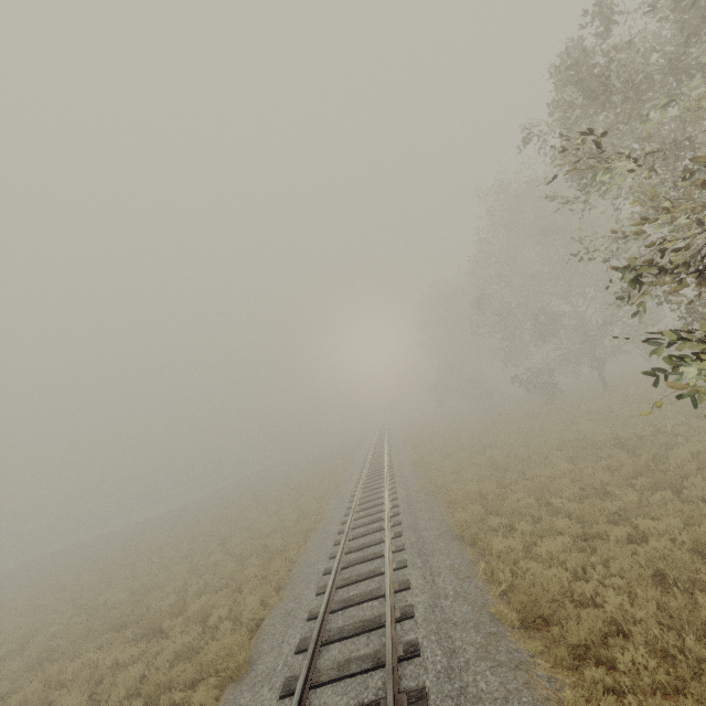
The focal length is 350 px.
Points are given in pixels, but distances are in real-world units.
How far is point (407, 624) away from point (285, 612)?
4005 mm

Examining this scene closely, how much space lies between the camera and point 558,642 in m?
5.66

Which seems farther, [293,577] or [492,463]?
[492,463]

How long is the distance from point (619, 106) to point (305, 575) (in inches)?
585

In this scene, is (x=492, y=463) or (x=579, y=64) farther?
(x=492, y=463)

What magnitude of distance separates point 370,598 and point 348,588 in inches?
45.0

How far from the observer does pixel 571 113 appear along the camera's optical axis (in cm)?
895

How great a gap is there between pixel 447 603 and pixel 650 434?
11.5 metres

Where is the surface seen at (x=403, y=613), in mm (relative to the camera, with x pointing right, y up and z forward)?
(1006, -5228, 7074)

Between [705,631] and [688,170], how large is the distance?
258 inches

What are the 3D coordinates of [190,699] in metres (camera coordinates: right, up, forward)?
(-3.35, -7.15, 7.27)

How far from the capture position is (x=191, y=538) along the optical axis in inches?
941

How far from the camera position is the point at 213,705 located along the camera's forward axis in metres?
7.00

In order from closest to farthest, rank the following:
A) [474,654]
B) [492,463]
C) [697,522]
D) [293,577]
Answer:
[474,654] < [697,522] < [293,577] < [492,463]

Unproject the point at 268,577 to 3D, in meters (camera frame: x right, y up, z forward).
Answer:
(-3.05, -8.11, 12.76)

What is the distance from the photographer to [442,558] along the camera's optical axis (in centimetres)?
922

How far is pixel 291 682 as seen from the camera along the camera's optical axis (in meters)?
6.19

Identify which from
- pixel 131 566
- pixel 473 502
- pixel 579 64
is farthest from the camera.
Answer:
pixel 131 566

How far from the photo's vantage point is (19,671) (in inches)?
436

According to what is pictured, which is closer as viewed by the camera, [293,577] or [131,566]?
[293,577]

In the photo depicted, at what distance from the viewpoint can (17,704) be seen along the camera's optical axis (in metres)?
9.28

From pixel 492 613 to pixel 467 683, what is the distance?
164 cm
